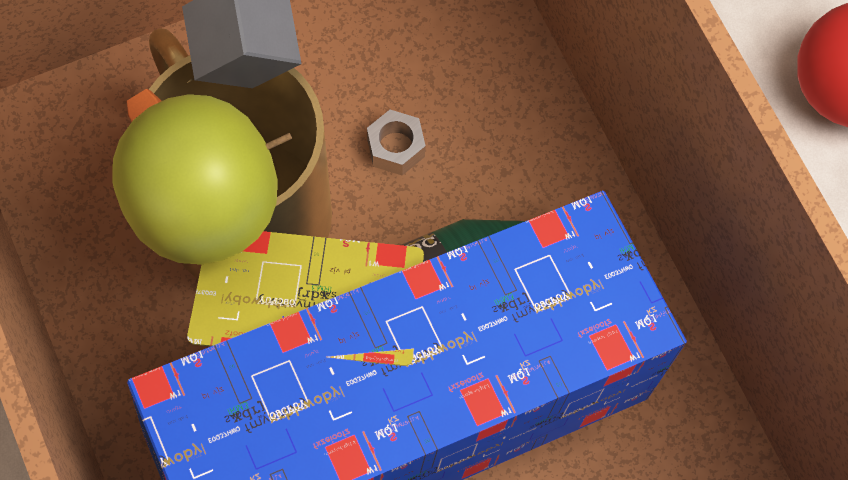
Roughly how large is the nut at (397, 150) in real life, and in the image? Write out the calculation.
Real span ≈ 3.2 cm
Edge pixels: (389, 110), (403, 174)
Span in pixels = √((403 − 389)² + (174 − 110)²) = 66 px
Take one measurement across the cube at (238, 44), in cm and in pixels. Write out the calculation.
Real span ≈ 4.5 cm
Edge pixels: (188, 44), (297, 44)
Span in pixels = 297 − 188 = 109 px
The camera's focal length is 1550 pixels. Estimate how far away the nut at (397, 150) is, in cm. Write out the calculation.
Distance = focal length × real span / span in pixels = 1550 × 3.2 / 66 = 75.2 cm
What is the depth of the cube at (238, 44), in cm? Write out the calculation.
Distance = focal length × real span / span in pixels = 1550 × 4.5 / 109 = 64.0 cm
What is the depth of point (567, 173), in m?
0.754
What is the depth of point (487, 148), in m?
0.758
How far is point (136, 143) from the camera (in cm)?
56.6
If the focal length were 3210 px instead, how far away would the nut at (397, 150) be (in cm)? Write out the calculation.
Distance = focal length × real span / span in pixels = 3210 × 3.2 / 66 = 155.6 cm
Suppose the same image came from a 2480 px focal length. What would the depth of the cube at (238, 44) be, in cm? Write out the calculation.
Distance = focal length × real span / span in pixels = 2480 × 4.5 / 109 = 102.4 cm
